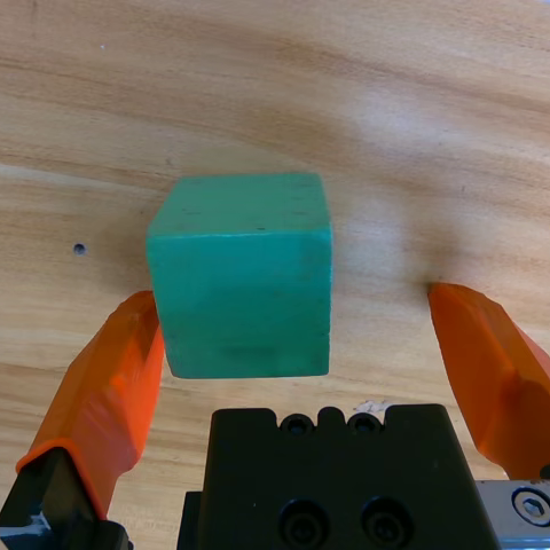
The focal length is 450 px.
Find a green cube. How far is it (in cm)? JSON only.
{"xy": [242, 274], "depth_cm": 9.9}
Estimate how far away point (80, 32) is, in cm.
11.1
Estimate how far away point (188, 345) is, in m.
0.109
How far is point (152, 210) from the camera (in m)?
0.135
